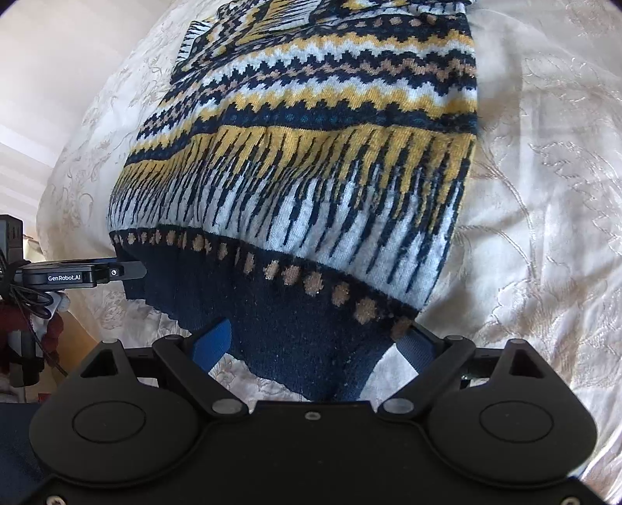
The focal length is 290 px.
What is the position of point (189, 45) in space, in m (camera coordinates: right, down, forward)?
(-0.198, -0.331, 0.341)

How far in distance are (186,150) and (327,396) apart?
231 mm

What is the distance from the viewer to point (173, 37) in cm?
44.1

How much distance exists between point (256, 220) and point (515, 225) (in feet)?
0.45

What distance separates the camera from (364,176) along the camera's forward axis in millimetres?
140

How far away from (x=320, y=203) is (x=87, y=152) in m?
0.56

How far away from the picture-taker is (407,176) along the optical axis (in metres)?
0.13

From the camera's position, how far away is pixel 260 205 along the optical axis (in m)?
0.17

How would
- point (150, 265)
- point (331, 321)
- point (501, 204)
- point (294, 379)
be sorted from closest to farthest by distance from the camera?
1. point (501, 204)
2. point (331, 321)
3. point (294, 379)
4. point (150, 265)

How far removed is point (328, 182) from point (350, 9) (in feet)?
0.65

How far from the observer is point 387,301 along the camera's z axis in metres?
0.13

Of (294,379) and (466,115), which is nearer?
(466,115)

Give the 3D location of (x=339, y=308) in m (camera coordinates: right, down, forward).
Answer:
(0.012, 0.026, 0.137)

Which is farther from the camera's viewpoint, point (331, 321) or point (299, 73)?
point (299, 73)

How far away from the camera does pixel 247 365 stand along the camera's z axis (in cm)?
18.5

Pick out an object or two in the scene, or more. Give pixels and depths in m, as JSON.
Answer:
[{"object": "sweater", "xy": [311, 155], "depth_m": 0.164}]

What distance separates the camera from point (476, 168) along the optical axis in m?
0.12

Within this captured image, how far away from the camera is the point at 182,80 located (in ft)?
1.06
